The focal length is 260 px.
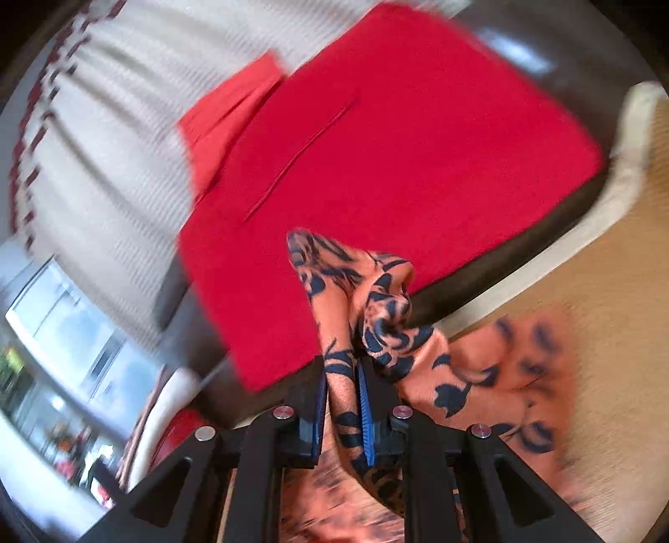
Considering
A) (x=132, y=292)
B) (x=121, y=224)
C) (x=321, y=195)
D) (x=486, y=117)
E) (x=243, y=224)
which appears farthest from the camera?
(x=132, y=292)

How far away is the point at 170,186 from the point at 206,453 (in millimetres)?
996

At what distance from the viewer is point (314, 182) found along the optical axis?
0.47 m

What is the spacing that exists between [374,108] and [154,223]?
891 millimetres

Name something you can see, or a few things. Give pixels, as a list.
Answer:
- orange floral blouse (481, 376)
- woven mat (619, 293)

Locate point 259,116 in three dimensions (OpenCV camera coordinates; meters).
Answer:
(-0.192, -0.427, 0.494)

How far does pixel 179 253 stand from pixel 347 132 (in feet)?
2.00

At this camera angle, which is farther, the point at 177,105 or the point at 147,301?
the point at 147,301

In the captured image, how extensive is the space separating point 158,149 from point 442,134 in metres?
0.89

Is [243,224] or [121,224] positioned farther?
[121,224]

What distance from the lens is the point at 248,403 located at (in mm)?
664

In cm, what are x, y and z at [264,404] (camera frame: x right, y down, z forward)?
(-20.5, 30.4, 64.3)

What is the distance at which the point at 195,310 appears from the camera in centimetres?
72.5

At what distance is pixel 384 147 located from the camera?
0.40 metres

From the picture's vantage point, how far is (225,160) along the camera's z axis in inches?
22.13

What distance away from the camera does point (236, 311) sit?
61.1 centimetres

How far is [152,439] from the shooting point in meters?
0.46

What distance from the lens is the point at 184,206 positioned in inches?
30.85
